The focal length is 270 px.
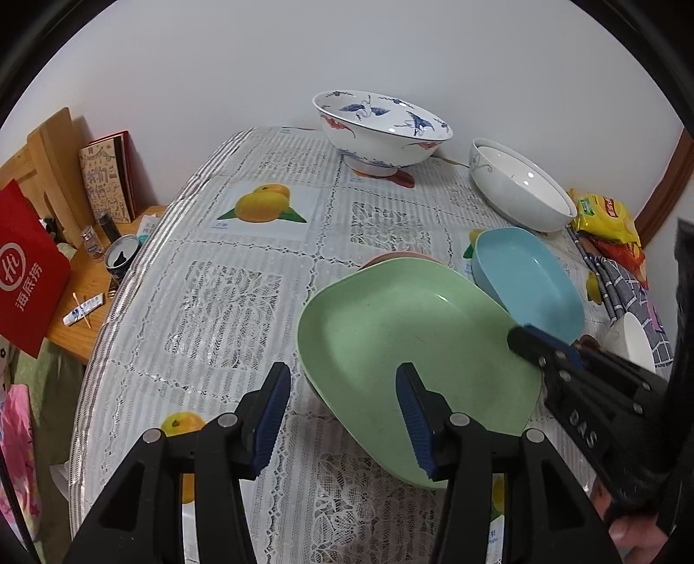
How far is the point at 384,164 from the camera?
27.5 centimetres

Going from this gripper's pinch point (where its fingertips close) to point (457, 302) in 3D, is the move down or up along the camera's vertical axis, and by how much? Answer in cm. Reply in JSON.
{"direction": "up", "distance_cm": 3.5}

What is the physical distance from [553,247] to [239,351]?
427mm

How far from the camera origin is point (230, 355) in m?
0.167

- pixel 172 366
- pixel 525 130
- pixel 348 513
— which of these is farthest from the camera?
pixel 525 130

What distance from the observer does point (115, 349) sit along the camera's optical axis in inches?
5.88

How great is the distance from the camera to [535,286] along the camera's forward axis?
24.3 cm

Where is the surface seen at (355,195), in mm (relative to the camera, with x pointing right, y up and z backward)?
(13, 117, -278)

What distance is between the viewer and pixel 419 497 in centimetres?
13.2

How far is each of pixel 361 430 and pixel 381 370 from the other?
42 millimetres

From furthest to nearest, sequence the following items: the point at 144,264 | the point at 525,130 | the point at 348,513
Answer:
the point at 525,130
the point at 144,264
the point at 348,513

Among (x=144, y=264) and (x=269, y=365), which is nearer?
(x=269, y=365)

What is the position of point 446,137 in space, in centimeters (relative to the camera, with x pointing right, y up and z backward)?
(12.4, 19.9, -26.0)

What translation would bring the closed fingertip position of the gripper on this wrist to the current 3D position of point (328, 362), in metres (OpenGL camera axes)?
(-0.009, -0.002, -0.027)

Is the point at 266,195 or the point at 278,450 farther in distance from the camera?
the point at 266,195

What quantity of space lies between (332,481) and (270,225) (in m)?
0.213

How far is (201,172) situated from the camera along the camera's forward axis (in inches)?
10.83

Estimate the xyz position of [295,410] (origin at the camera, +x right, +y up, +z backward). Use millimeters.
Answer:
(-30, -68, -155)

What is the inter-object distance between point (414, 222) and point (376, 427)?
0.210 meters

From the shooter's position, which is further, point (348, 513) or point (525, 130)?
point (525, 130)

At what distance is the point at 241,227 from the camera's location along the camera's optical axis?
0.230 metres

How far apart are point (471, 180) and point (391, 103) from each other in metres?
0.178

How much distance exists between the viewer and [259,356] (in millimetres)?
170

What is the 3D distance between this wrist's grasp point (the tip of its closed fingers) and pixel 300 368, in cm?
5.0

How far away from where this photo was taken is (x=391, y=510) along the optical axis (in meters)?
0.126

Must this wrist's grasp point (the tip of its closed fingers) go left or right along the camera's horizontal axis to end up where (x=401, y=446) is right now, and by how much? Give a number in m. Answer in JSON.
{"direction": "right", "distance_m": 0.034}

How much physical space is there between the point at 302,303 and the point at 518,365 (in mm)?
167
